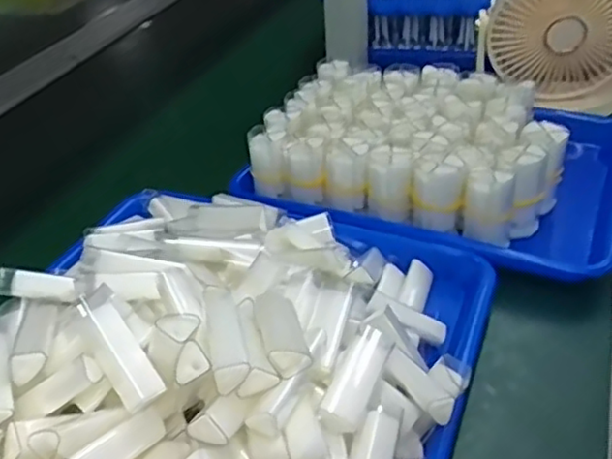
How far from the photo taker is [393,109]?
1.935ft

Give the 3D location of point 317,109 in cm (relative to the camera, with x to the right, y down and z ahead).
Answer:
(1.0, -11.0, 60.2)

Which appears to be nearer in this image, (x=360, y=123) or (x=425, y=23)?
(x=360, y=123)

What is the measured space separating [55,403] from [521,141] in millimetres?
402

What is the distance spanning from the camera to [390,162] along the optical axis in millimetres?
525

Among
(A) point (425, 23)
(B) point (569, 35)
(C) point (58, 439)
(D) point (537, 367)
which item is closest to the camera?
(C) point (58, 439)

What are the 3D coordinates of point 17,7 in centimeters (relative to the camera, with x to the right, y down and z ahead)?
(-72.5, -55.9, 162.1)

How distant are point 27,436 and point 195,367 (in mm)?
84

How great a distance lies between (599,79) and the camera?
678 mm

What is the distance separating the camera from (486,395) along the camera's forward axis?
1.414 feet

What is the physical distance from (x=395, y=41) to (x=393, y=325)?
53.5 cm

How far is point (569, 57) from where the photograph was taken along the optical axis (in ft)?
2.190

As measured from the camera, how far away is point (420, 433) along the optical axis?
1.233ft

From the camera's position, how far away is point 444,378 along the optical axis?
36.8 centimetres

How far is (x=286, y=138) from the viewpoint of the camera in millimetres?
566

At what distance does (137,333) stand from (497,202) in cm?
29.5

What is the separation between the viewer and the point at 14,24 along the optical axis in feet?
5.386

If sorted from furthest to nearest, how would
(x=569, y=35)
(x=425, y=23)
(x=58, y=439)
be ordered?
(x=425, y=23)
(x=569, y=35)
(x=58, y=439)

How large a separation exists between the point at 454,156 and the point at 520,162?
0.049m

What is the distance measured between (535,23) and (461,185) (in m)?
0.329

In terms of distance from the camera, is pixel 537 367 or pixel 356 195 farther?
pixel 356 195

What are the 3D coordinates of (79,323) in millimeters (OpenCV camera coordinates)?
(-117, 49, 335)

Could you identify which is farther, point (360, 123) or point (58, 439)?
point (360, 123)
